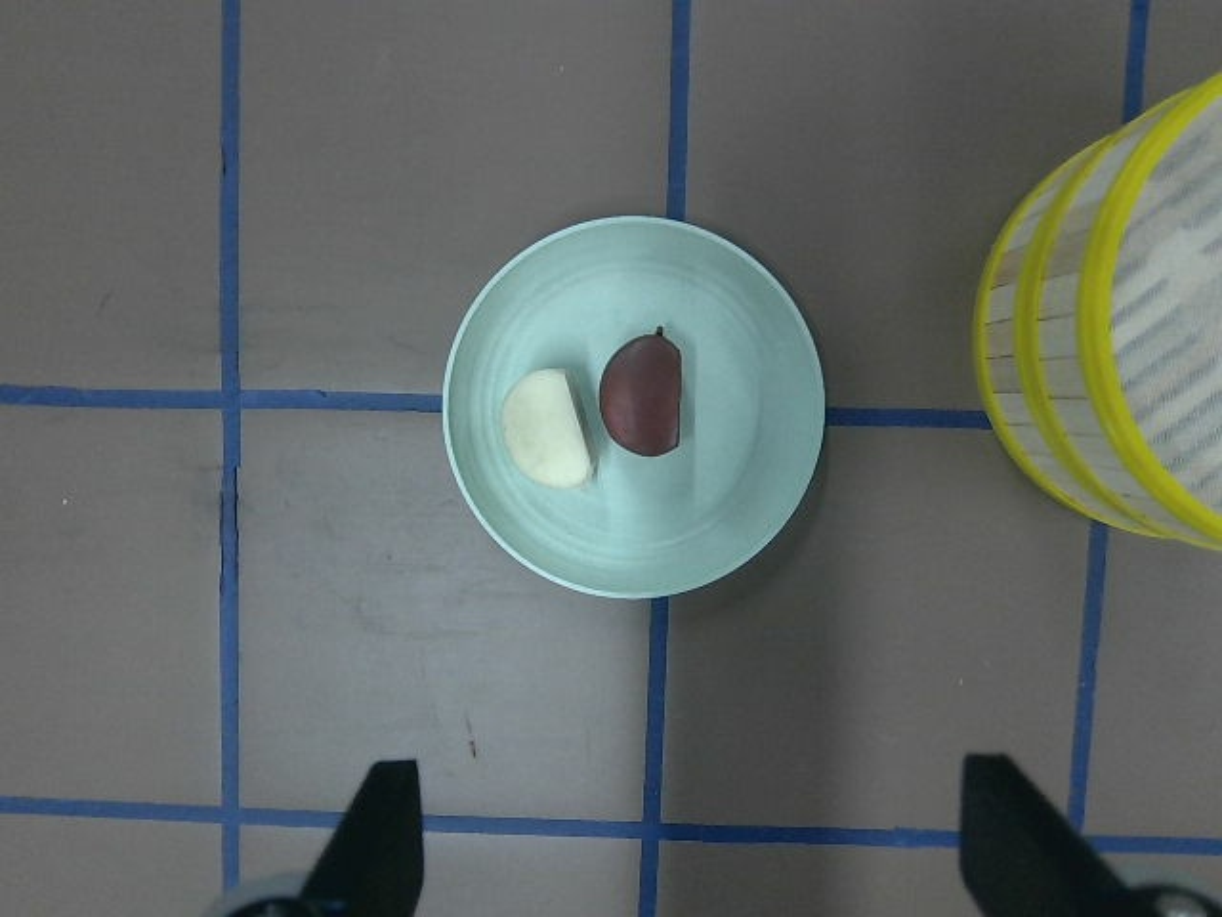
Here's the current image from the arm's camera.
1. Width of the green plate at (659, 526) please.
20.0 cm
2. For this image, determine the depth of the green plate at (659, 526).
48.9 cm
